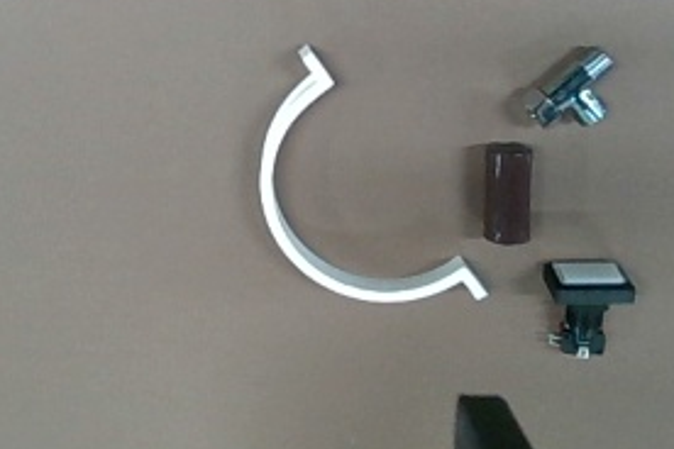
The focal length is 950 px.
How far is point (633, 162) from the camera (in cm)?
61.4
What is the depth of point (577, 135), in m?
0.612
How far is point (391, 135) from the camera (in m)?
0.618
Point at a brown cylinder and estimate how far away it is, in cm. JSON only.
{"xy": [506, 208], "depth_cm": 59.8}
